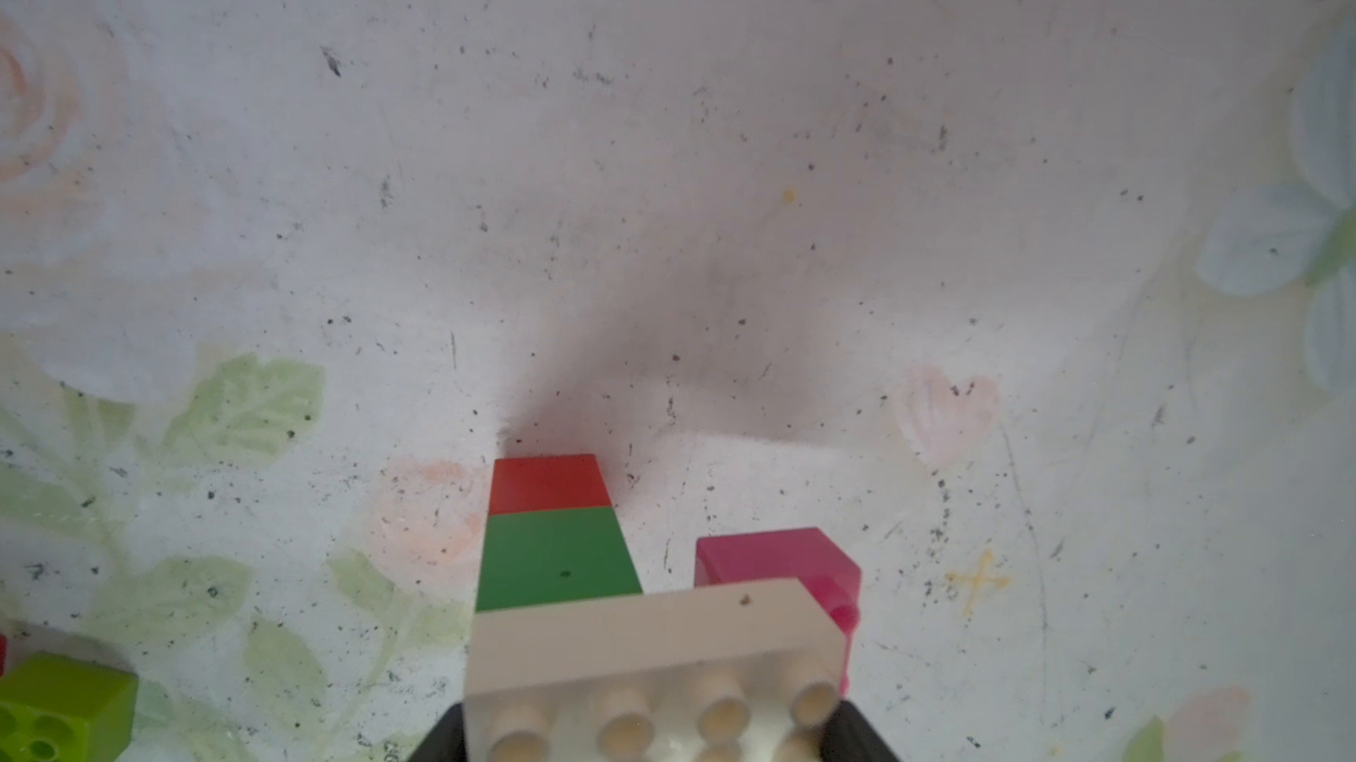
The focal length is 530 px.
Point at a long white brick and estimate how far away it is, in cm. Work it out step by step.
Position in the image: (648, 641)
Endpoints: (467, 740), (837, 698)
Apparent size = sqrt((837 - 467)^2 + (740 - 698)^2) = 372 px
True size: about 5.9 cm
Depth = focal length * true size / apparent size = 530 * 5.9 / 372 = 8.4 cm
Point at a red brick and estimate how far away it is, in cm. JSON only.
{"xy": [551, 484], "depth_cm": 15.5}
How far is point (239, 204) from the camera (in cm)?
14.6
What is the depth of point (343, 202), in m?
0.148
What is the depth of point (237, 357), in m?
0.158
